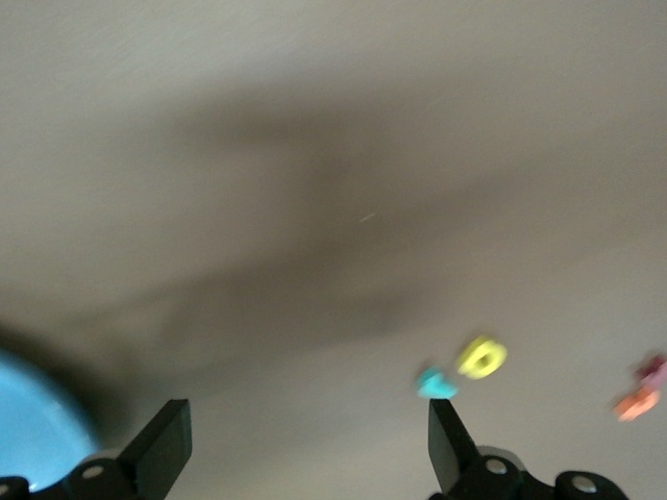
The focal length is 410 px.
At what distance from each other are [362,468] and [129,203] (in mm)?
238

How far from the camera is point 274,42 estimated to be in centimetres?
17.5

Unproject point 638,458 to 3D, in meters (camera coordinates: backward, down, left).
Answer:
(-0.357, 0.182, -0.268)

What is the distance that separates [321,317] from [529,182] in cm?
14.1

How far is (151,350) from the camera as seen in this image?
0.223 metres

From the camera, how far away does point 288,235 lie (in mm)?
212

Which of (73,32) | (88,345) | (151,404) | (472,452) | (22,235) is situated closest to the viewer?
(472,452)

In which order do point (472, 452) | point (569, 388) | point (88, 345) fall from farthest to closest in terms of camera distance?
point (569, 388), point (88, 345), point (472, 452)

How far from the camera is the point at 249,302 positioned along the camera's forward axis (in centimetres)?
22.3

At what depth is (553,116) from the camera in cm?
21.3

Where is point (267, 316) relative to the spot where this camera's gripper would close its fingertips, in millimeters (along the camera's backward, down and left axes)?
(-64, -27, 29)

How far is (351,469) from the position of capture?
0.958 feet

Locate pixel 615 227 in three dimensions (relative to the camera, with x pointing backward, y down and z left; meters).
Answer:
(-0.251, -0.017, -0.174)

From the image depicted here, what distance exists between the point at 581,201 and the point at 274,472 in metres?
0.265

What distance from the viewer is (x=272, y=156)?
194 millimetres

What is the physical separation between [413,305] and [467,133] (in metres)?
0.103

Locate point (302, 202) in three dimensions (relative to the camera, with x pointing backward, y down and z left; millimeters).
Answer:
(-206, -26, 17)

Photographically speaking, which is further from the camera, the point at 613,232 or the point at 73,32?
the point at 613,232

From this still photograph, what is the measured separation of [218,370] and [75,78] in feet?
0.533

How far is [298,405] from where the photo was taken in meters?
0.259

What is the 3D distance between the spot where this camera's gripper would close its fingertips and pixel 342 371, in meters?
0.092

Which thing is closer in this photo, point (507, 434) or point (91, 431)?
point (91, 431)

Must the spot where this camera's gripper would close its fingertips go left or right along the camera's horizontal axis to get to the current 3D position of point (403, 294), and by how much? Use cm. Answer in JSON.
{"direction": "right", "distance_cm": 5.0}

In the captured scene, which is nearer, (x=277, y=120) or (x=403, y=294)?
(x=277, y=120)

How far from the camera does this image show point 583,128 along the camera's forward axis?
0.719ft

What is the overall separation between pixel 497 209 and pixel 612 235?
87 mm

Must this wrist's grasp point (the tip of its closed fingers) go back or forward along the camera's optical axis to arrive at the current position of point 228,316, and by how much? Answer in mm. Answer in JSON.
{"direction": "forward", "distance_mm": 59}
